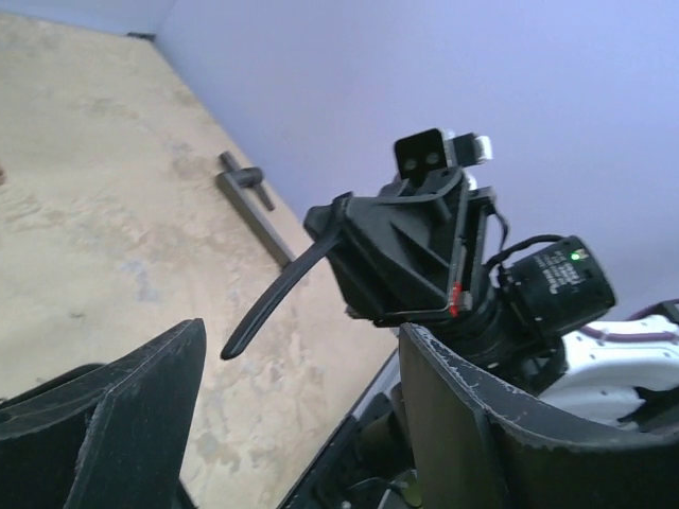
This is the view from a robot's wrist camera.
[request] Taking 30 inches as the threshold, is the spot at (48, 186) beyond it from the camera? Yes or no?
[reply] No.
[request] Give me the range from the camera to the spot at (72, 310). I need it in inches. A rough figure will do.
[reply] 16 inches.
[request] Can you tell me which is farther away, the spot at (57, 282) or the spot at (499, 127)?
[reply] The spot at (499, 127).
